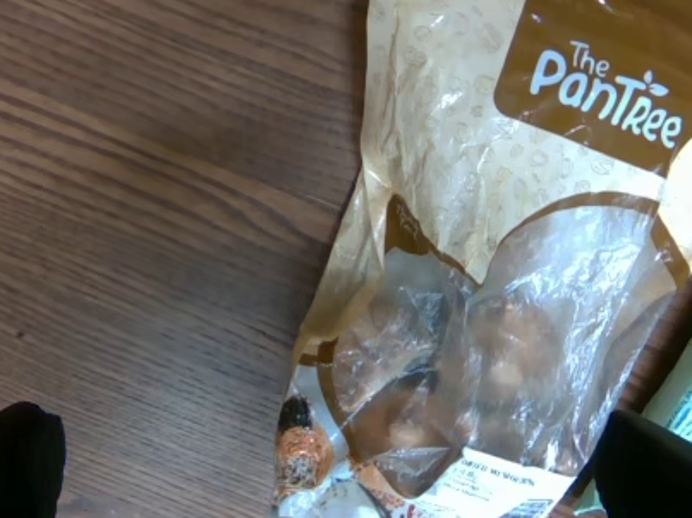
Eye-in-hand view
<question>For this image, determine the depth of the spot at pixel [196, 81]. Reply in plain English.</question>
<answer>The estimated depth of the spot at pixel [196, 81] from the camera is 19.8 cm.</answer>
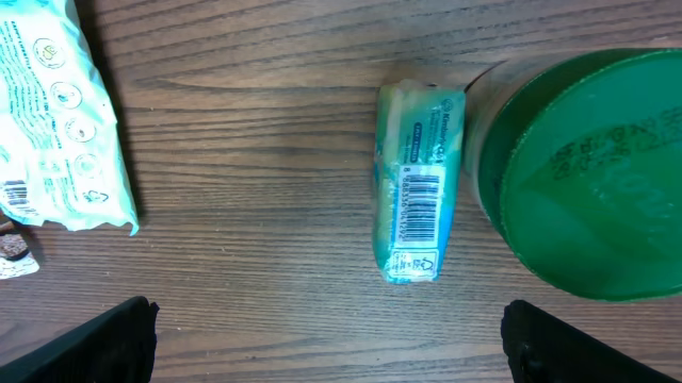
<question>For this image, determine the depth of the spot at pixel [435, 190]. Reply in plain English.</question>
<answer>The estimated depth of the spot at pixel [435, 190] from the camera is 12.7 cm.</answer>
